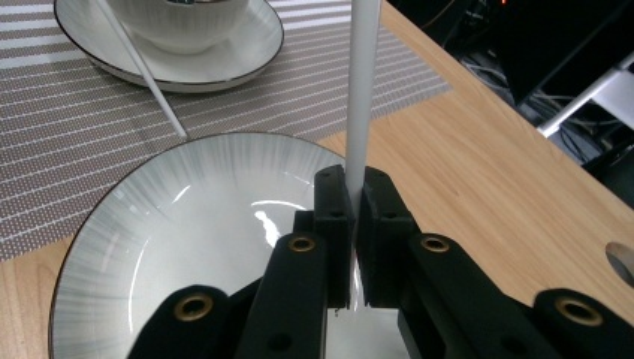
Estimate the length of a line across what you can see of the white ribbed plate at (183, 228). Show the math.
True size ≈ 15.7 cm
Edge pixels: (52, 308), (323, 149)
Apparent size = √((323 − 52)² + (308 − 149)²) = 314 px
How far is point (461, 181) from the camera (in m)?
0.299
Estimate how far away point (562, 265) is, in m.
0.273
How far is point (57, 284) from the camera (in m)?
0.133
